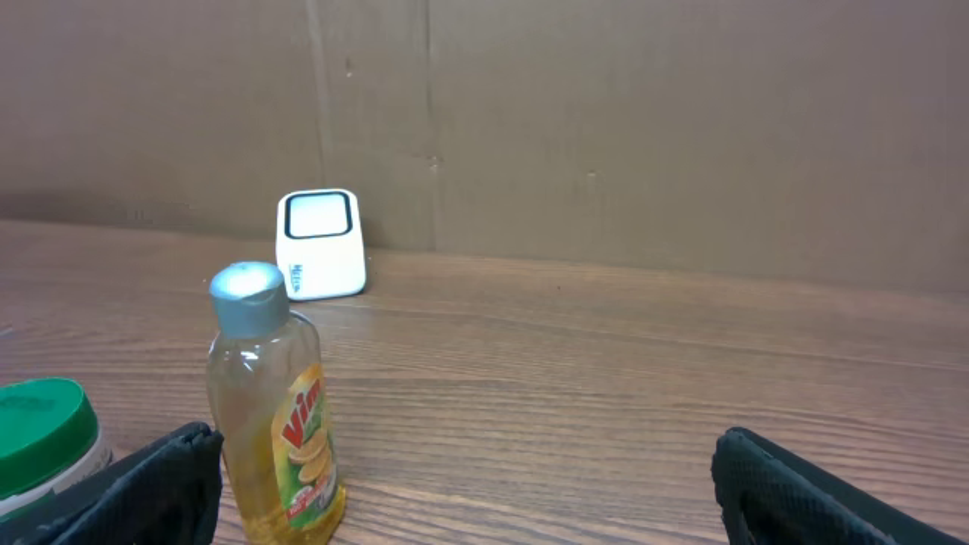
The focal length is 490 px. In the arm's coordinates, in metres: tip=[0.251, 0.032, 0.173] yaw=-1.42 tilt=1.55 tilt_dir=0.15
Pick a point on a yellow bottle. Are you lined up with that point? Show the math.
Yellow bottle: at (267, 400)
Where the gripper would land if lowered vertically: below the image
Offset right in the image ≈ -0.098 m
Offset up in the image ≈ 0.105 m
Image right, in the arm's axes = (cos(yaw), sin(yaw)) = (cos(-1.42), sin(-1.42)) = (0.150, -0.989)
Image up, in the arm's axes = (-sin(yaw), cos(yaw)) = (0.989, 0.150)
Move = offset right × image right + offset up × image up = -0.098 × (0.150, -0.989) + 0.105 × (0.989, 0.150) = (0.089, 0.113) m
Goal = tip + move = (0.251, 0.032) + (0.089, 0.113) = (0.340, 0.145) m
Length of the move = √(0.089² + 0.113²) = 0.144 m
Lined up (within 0.02 m)? 0.144 ≥ 0.02, so no
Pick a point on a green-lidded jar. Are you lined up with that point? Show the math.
Green-lidded jar: at (55, 448)
Where the gripper would land if lowered vertically: below the image
Offset right in the image ≈ -0.185 m
Offset up in the image ≈ 0.085 m
Image right, in the arm's axes = (cos(yaw), sin(yaw)) = (cos(-1.42), sin(-1.42)) = (0.150, -0.989)
Image up, in the arm's axes = (-sin(yaw), cos(yaw)) = (0.989, 0.150)
Move = offset right × image right + offset up × image up = -0.185 × (0.150, -0.989) + 0.085 × (0.989, 0.150) = (0.056, 0.196) m
Goal = tip + move = (0.251, 0.032) + (0.056, 0.196) = (0.307, 0.228) m
Length of the move = √(0.056² + 0.196²) = 0.204 m
Lined up (within 0.02 m)? 0.204 ≥ 0.02, so no
